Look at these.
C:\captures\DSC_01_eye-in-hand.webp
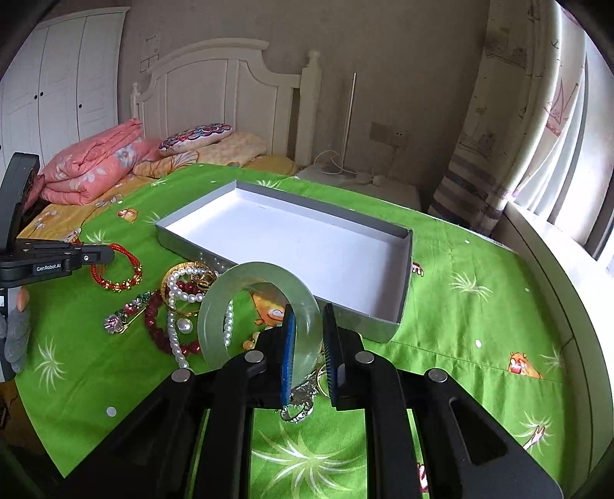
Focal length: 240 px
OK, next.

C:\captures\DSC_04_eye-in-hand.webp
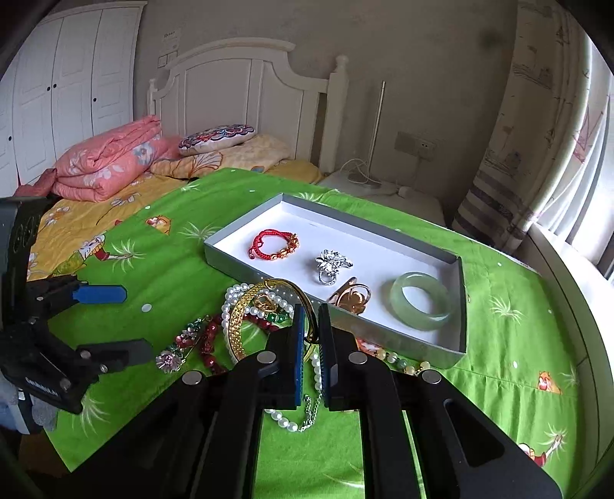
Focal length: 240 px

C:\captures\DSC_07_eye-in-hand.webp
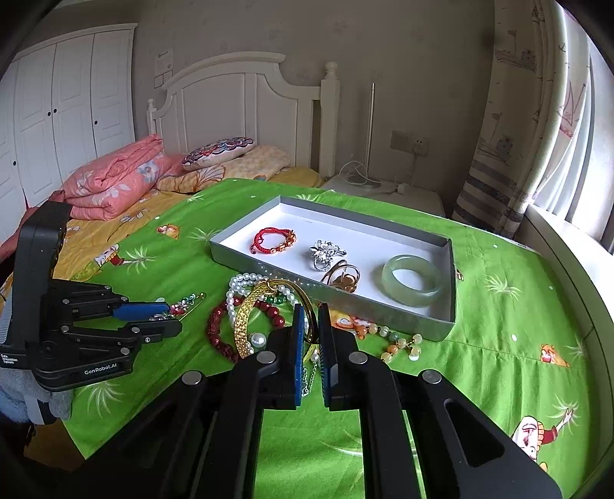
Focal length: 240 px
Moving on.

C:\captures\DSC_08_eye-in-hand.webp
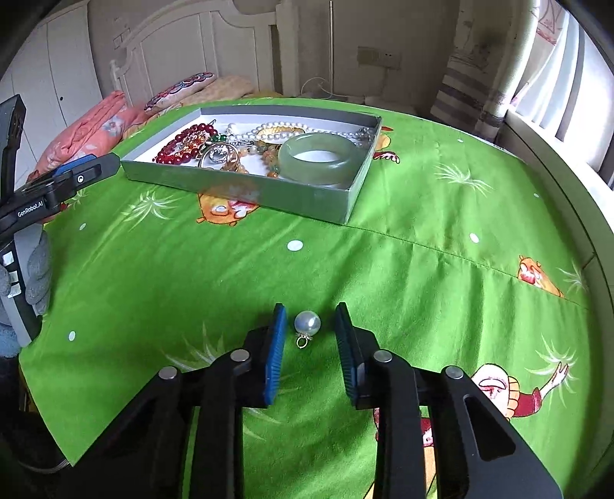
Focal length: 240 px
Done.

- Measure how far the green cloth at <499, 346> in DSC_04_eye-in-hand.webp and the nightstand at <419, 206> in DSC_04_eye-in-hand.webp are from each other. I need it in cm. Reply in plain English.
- That's roughly 75.8 centimeters.
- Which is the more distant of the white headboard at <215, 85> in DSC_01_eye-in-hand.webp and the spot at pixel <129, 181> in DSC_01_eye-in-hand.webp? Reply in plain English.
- The white headboard at <215, 85> in DSC_01_eye-in-hand.webp is further.
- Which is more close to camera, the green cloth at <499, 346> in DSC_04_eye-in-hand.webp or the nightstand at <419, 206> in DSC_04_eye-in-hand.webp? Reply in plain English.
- The green cloth is closer to the camera.
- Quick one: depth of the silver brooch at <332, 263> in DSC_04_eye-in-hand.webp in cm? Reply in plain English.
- Close to 27.5 centimeters.
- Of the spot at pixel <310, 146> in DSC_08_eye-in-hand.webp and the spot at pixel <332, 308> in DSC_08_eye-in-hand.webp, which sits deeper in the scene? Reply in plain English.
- The spot at pixel <310, 146> in DSC_08_eye-in-hand.webp is farther.
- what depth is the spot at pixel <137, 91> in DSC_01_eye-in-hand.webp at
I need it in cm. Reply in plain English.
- I'd say 117.1 centimeters.
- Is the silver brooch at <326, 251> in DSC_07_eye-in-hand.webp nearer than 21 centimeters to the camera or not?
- no
